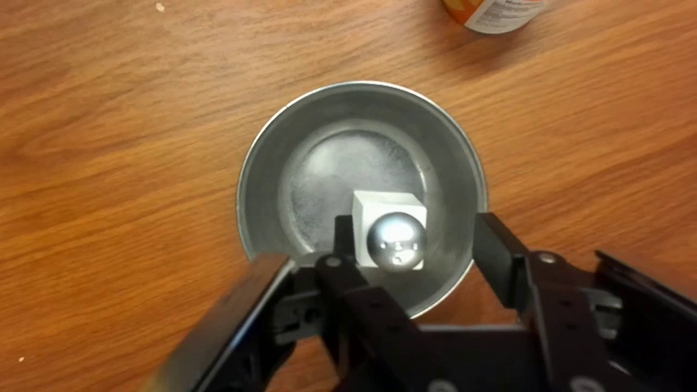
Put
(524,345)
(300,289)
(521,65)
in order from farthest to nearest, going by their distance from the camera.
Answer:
(521,65), (300,289), (524,345)

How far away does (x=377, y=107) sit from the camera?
0.213 metres

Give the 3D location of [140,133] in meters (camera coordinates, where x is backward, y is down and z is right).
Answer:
(-0.245, -0.039, -0.128)

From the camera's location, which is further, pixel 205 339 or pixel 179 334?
pixel 179 334

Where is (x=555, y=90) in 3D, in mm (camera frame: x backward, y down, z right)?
(-241, -65, 124)

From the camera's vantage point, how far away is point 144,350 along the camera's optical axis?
0.258m

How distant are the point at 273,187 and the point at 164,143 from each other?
0.255 ft

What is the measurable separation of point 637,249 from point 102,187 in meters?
0.335

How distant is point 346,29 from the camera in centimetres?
23.9

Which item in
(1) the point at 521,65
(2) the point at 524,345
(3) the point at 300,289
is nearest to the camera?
(2) the point at 524,345

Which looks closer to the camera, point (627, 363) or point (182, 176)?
point (627, 363)

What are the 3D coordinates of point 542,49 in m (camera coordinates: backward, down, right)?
(-0.239, -0.089, 0.115)

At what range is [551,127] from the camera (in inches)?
9.58

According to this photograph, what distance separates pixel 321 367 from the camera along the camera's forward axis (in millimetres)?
110

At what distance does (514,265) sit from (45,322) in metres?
0.285

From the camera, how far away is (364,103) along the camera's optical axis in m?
0.208

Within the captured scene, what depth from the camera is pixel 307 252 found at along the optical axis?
0.243m

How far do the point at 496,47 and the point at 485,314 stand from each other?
188 mm

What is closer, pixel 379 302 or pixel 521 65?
pixel 379 302

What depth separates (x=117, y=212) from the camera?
0.818ft

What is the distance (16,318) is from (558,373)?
0.314 m

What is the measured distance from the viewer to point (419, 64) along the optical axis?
0.788ft

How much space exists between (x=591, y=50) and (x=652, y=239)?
12.2cm
